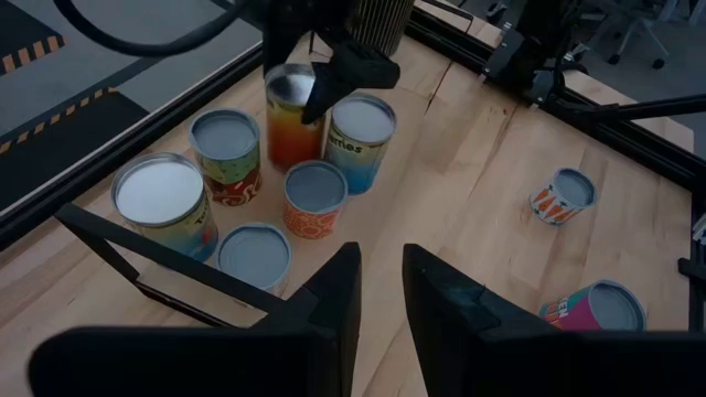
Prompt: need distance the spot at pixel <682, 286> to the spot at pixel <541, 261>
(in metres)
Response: 0.227

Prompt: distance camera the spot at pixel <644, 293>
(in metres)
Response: 0.495

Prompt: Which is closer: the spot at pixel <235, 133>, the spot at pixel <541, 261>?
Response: spot at pixel <235, 133>

